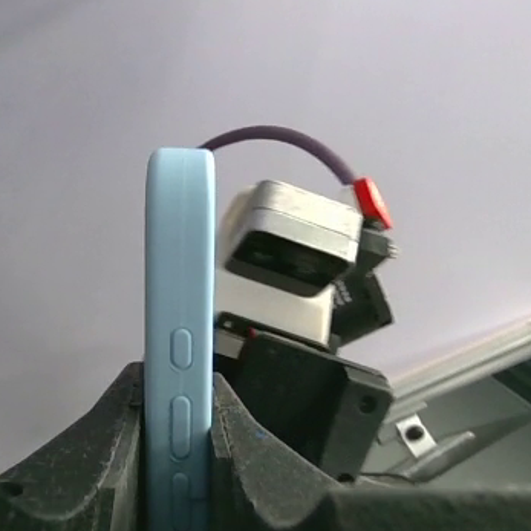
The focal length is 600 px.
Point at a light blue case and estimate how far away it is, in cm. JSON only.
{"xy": [179, 335], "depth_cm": 10.4}
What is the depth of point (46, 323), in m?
0.762
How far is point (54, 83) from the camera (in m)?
0.653
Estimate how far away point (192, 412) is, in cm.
10.4
